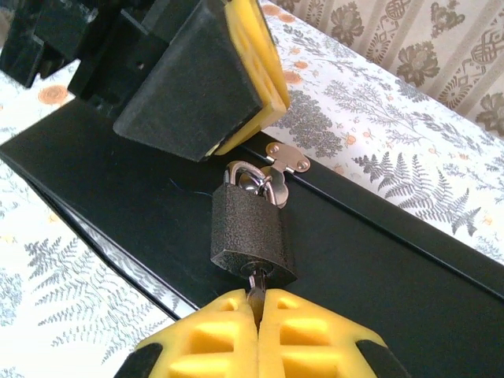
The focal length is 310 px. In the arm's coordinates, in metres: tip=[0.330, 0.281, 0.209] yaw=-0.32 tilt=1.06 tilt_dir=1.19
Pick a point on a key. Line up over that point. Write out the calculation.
Key: pixel (256, 285)
Going straight down, the gripper lands at: (233, 370)
Error right in the picture ≈ -0.001 m
Error up in the picture ≈ 0.005 m
Picture right, in the arm's axes = (cos(yaw), sin(yaw)) = (cos(-0.32), sin(-0.32)) = (0.949, -0.315)
Picture up, in the arm's axes = (-sin(yaw), cos(yaw)) = (0.315, 0.949)
Move = error right × picture right + error up × picture up = -0.001 × (0.949, -0.315) + 0.005 × (0.315, 0.949) = (0.001, 0.005) m
New position = tip + move = (0.330, 0.281) + (0.001, 0.005) = (0.331, 0.286) m
Distance to move = √(0.001² + 0.005²) = 0.005 m
Lined up before moving (within 0.02 m)? 0.005 < 0.02, so yes
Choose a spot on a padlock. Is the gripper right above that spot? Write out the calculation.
Padlock: pixel (248, 228)
Going straight down, the gripper lands at: (233, 370)
Error right in the picture ≈ -0.003 m
Error up in the picture ≈ 0.023 m
Picture right, in the arm's axes = (cos(yaw), sin(yaw)) = (cos(-0.32), sin(-0.32)) = (0.949, -0.315)
Picture up, in the arm's axes = (-sin(yaw), cos(yaw)) = (0.315, 0.949)
Move = error right × picture right + error up × picture up = -0.003 × (0.949, -0.315) + 0.023 × (0.315, 0.949) = (0.004, 0.023) m
New position = tip + move = (0.330, 0.281) + (0.004, 0.023) = (0.334, 0.304) m
Distance to move = √(0.004² + 0.023²) = 0.023 m
Lined up (within 0.02 m)? 0.023 ≥ 0.02, so no
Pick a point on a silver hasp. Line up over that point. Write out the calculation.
Silver hasp: pixel (287, 160)
Going straight down, the gripper lands at: (233, 370)
Error right in the picture ≈ 0.017 m
Error up in the picture ≈ 0.068 m
Picture right, in the arm's axes = (cos(yaw), sin(yaw)) = (cos(-0.32), sin(-0.32)) = (0.949, -0.315)
Picture up, in the arm's axes = (-sin(yaw), cos(yaw)) = (0.315, 0.949)
Move = error right × picture right + error up × picture up = 0.017 × (0.949, -0.315) + 0.068 × (0.315, 0.949) = (0.038, 0.059) m
New position = tip + move = (0.330, 0.281) + (0.038, 0.059) = (0.368, 0.340) m
Distance to move = √(0.038² + 0.059²) = 0.070 m
Lined up before moving (within 0.02 m)? 0.070 ≥ 0.02, so no
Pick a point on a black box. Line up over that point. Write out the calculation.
Black box: pixel (378, 260)
Going straight down, the gripper lands at: (233, 370)
Error right in the picture ≈ 0.052 m
Error up in the picture ≈ 0.022 m
Picture right, in the arm's axes = (cos(yaw), sin(yaw)) = (cos(-0.32), sin(-0.32)) = (0.949, -0.315)
Picture up, in the arm's axes = (-sin(yaw), cos(yaw)) = (0.315, 0.949)
Move = error right × picture right + error up × picture up = 0.052 × (0.949, -0.315) + 0.022 × (0.315, 0.949) = (0.056, 0.004) m
New position = tip + move = (0.330, 0.281) + (0.056, 0.004) = (0.386, 0.285) m
Distance to move = √(0.056² + 0.004²) = 0.056 m
Lined up before moving (within 0.02 m)? 0.056 ≥ 0.02, so no
